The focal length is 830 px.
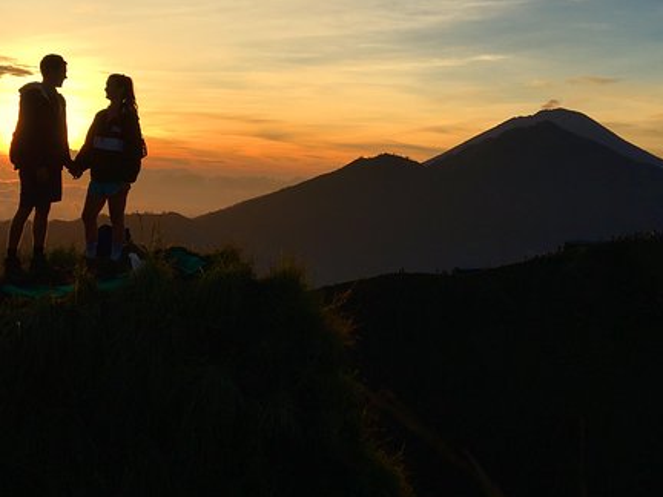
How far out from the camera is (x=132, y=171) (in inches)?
341

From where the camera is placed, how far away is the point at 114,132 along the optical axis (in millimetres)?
8430

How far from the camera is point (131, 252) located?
8247 mm

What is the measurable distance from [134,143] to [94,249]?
120cm

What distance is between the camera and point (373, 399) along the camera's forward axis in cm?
93

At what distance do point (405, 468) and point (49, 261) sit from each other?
4.57 m

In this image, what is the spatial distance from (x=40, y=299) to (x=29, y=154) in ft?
8.78

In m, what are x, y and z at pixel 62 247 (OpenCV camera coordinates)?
(-3.12, -0.01, 9.58)

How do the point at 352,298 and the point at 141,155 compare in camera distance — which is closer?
the point at 141,155

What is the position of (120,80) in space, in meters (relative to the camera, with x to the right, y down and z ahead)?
(-2.16, -1.72, 8.43)

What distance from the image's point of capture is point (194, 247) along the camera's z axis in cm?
876

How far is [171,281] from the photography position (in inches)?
256

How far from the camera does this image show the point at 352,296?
13298 millimetres

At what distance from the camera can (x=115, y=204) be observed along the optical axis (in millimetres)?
8583

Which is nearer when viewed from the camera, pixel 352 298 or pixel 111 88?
pixel 111 88

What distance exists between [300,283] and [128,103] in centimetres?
300

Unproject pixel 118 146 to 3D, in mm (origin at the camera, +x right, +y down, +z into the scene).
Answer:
(-2181, -1046, 8467)

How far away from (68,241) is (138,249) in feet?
6.57

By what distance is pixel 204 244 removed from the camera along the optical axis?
8.76 meters

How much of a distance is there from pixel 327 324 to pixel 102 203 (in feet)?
10.7
